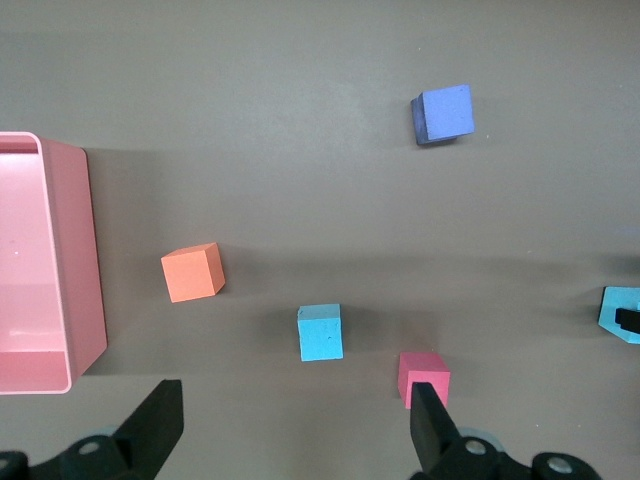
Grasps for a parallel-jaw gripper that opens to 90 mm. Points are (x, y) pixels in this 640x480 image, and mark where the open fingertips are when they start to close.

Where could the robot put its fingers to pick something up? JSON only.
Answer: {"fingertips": [[189, 240], [204, 300]]}

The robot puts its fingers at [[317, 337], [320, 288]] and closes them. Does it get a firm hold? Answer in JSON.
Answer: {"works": false, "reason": "finger_hits_object"}

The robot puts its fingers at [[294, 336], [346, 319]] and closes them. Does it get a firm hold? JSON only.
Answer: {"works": true}

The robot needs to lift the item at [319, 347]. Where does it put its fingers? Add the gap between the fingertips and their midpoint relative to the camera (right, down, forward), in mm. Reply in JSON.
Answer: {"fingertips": [[293, 332], [346, 329]], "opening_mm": 76, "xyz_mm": [-4, 123, 551]}

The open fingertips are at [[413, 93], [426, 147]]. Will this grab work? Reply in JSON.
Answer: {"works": true}

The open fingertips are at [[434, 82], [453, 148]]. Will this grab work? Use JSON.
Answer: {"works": true}

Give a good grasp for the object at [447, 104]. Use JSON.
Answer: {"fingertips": [[441, 85], [442, 145]]}

